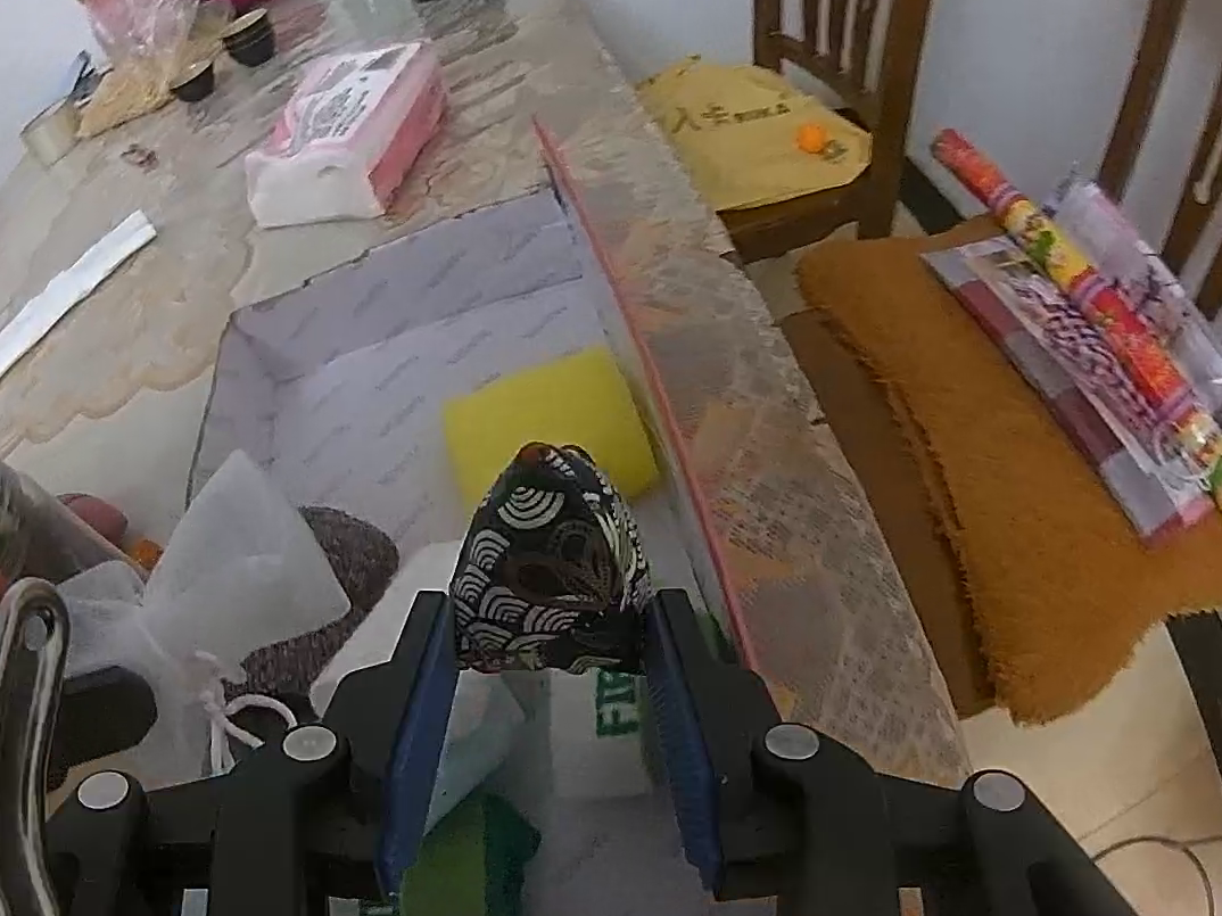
The black patterned fabric pouch width in mm? Number only.
30
Depth to the black patterned fabric pouch, please. [mm] Number only.
109
How far do you reckon the yellow sponge at 577,398 is from the black patterned fabric pouch at 552,578 in mm? Number only.
143
